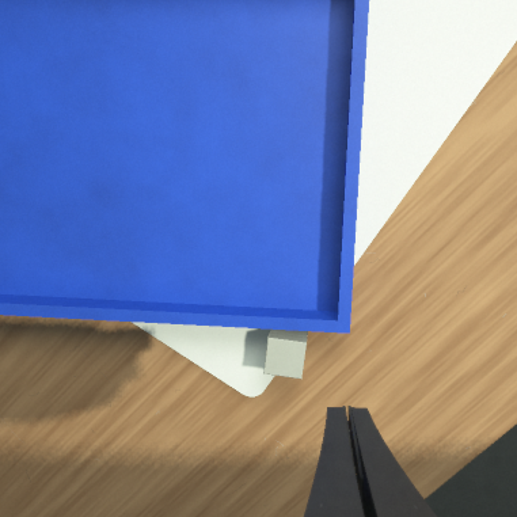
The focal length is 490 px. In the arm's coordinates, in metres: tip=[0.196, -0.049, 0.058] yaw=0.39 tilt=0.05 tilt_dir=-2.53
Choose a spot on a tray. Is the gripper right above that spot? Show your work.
Tray: at (122, 129)
Going straight down, the gripper lands at: (340, 305)
Gap right in the image ≈ -0.115 m
Gap up in the image ≈ 0.085 m
Image right, in the arm's axes = (cos(yaw), sin(yaw)) = (cos(0.39), sin(0.39)) = (0.925, 0.380)
Image up, in the arm's axes = (-sin(yaw), cos(yaw)) = (-0.380, 0.925)
Move = gap right × image right + gap up × image up = -0.115 × (0.925, 0.380) + 0.085 × (-0.380, 0.925) = (-0.139, 0.035) m
Target = tip + move = (0.196, -0.049) + (-0.139, 0.035) = (0.057, -0.014) m
Distance to move = √((-0.139)² + 0.035²) = 0.143 m
Lined up (within 0.02 m)? 0.143 ≥ 0.02, so no
